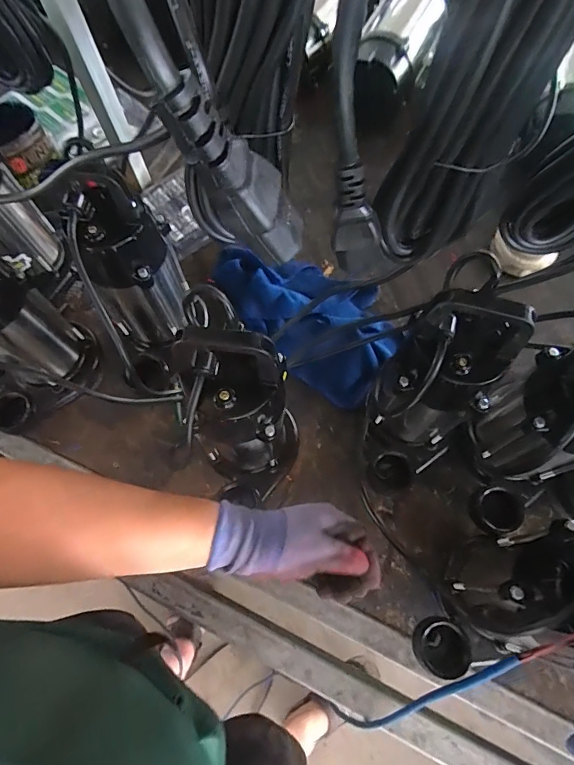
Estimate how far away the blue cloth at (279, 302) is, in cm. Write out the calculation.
Edges: (224, 249), (380, 367)
Actual span: about 29.5 cm
Apparent span = sqrt((380 - 224)^2 + (367 - 249)^2) = 196 px
Focal length: about 440 px
Distance from the camera = focal length * actual span / apparent span = 440 * 29.5 / 196 = 66.2 cm
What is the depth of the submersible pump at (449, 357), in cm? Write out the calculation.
Edges: (509, 300), (371, 483)
Actual span: about 23.3 cm
Apparent span = sqrt((509 - 371)^2 + (483 - 300)^2) = 229 px
Distance from the camera = focal length * actual span / apparent span = 440 * 23.3 / 229 = 44.8 cm
